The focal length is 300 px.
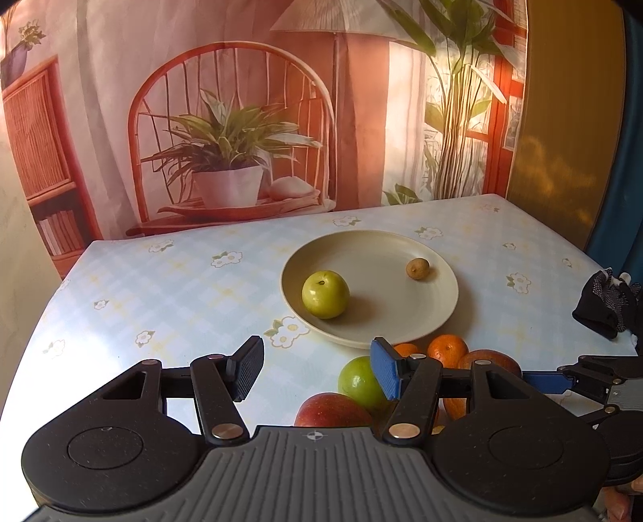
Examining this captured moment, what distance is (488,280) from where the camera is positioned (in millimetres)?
346

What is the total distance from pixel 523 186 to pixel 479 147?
7.52 inches

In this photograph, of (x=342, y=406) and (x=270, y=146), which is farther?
(x=270, y=146)

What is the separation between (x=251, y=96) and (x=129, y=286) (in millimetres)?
376

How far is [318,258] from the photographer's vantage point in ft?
1.234

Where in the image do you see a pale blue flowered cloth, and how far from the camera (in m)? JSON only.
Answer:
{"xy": [181, 289], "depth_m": 0.354}

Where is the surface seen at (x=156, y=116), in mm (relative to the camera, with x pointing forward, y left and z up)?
(444, 292, 284)

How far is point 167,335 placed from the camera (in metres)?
0.293

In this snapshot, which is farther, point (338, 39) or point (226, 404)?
point (338, 39)

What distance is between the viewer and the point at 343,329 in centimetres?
29.1

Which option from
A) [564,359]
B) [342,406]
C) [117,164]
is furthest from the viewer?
[117,164]

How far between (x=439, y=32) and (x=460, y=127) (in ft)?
0.741

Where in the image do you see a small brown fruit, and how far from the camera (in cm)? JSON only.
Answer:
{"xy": [418, 268], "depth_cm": 33.5}

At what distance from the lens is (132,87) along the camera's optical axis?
0.395 metres

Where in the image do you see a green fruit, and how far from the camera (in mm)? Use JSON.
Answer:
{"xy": [358, 382], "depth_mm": 204}

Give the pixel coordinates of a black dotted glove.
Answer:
(607, 305)

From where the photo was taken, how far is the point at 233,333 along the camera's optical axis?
298 millimetres

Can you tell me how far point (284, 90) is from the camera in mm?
470

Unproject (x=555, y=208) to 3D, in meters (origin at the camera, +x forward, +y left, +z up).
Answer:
(0.623, -0.662, 0.173)

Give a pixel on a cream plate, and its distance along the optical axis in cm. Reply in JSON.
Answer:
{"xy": [382, 289], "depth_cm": 33.8}

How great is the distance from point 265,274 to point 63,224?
53.8 centimetres

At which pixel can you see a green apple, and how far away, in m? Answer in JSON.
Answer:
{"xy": [326, 294], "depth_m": 0.282}

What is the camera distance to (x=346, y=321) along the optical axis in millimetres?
301
